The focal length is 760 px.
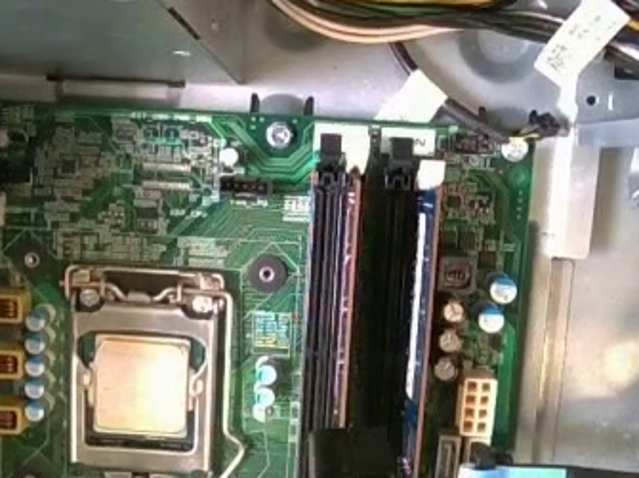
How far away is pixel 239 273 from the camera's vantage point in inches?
9.31

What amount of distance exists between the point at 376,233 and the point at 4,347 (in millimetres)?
123

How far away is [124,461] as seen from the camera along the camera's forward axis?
0.239 metres

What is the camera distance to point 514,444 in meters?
0.253

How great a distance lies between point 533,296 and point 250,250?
0.306ft

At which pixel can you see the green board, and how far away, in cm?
(157, 187), 23.3 cm

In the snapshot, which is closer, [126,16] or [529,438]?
[126,16]

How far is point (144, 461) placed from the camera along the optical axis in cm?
23.9

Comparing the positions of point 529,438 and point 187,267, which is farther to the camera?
point 529,438

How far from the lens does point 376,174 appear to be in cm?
22.6

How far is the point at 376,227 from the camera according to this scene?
0.225 metres

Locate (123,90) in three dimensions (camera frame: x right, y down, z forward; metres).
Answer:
(-0.061, -0.046, 0.233)

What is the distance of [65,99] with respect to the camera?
232 mm

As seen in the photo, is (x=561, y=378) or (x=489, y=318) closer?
(x=489, y=318)

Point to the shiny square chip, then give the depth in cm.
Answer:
(140, 389), 23.4 cm

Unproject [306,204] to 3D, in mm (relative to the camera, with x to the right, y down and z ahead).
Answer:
(-4, -11, 235)

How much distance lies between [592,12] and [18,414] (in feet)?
0.673

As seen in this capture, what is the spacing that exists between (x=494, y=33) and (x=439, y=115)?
3.3 centimetres

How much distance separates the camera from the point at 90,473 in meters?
0.243
